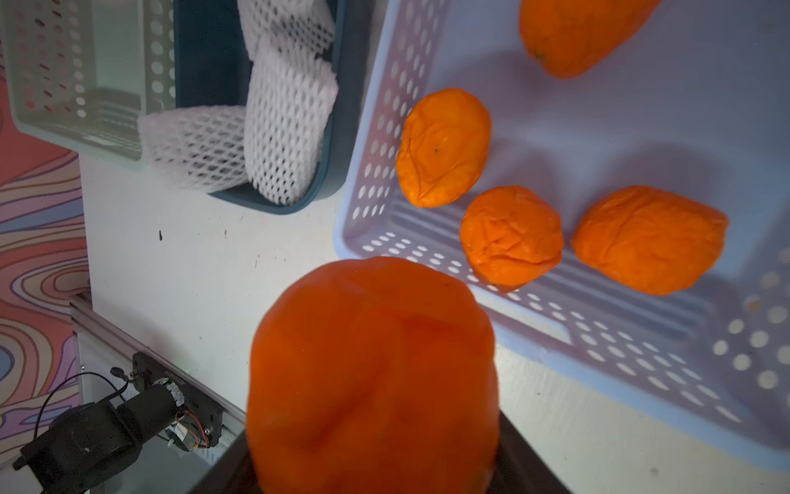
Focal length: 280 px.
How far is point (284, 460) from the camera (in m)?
0.058
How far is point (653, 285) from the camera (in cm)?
15.8
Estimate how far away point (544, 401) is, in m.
0.239
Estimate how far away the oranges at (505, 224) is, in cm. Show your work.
Real size ≈ 5.9 cm
Edge pixels: (487, 191), (535, 278)
Size in pixels = √((535 − 487)² + (278 − 191)²) = 99 px
Depth = focal length × real size / size in pixels = 280 × 5.9 / 99 = 16.7 cm
